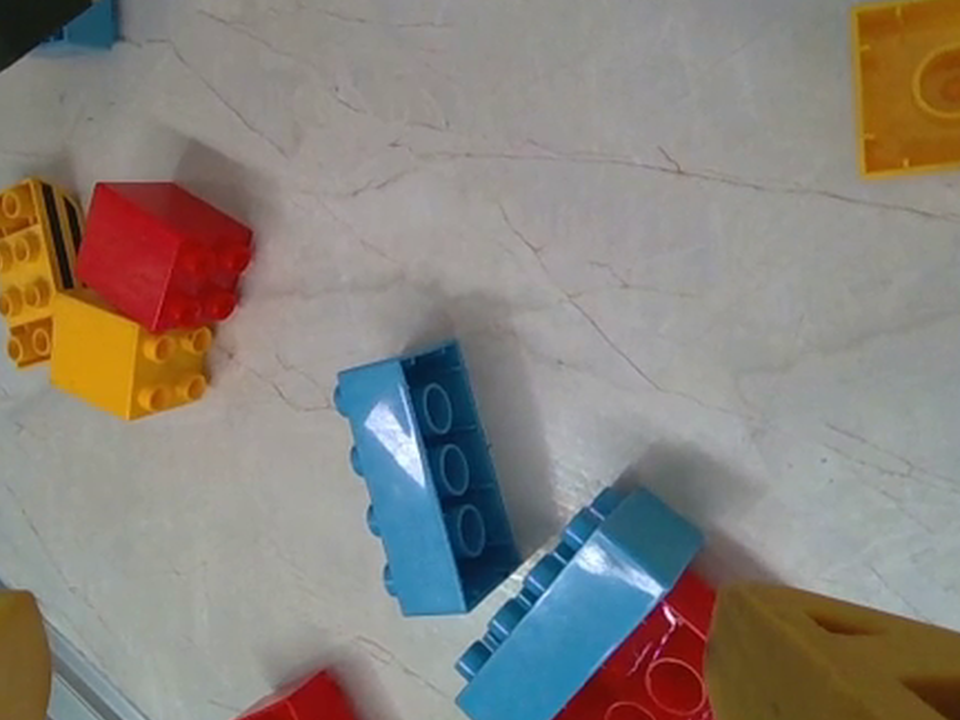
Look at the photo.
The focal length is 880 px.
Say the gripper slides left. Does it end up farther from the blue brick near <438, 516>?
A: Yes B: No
A
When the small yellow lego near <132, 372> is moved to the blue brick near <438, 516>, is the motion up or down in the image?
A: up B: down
B
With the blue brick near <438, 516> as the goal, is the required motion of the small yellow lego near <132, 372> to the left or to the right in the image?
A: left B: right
B
